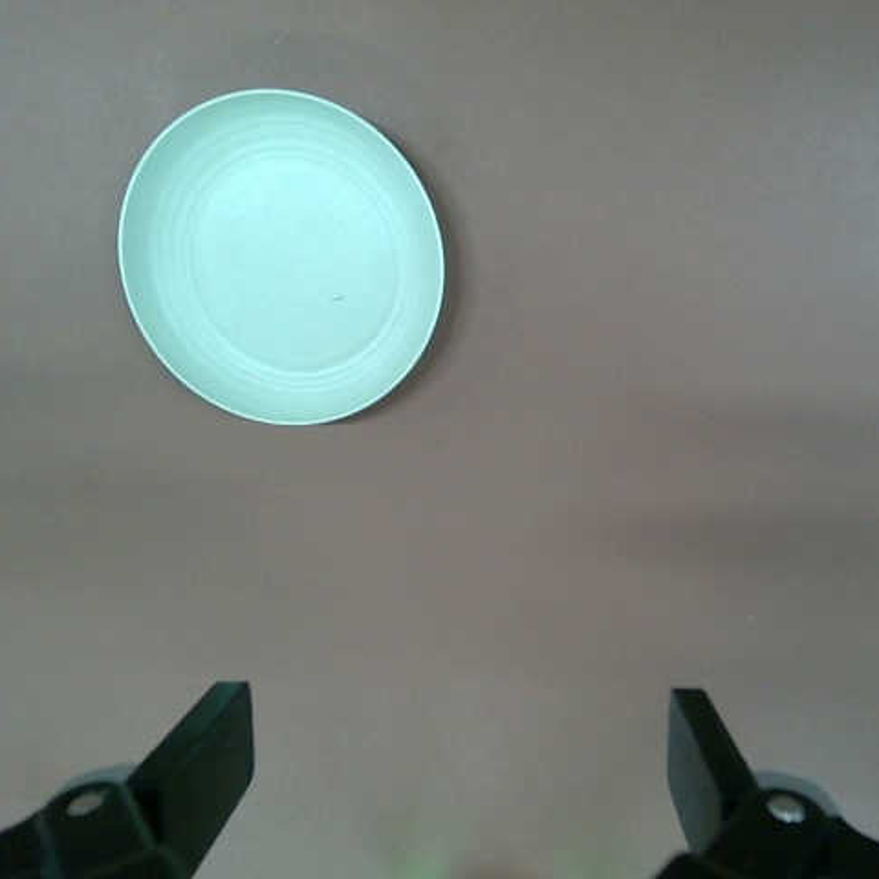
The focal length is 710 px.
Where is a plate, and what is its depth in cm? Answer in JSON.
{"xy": [282, 248], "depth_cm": 50.3}
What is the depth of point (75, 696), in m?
0.606
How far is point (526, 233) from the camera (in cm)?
49.4
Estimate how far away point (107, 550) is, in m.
0.569
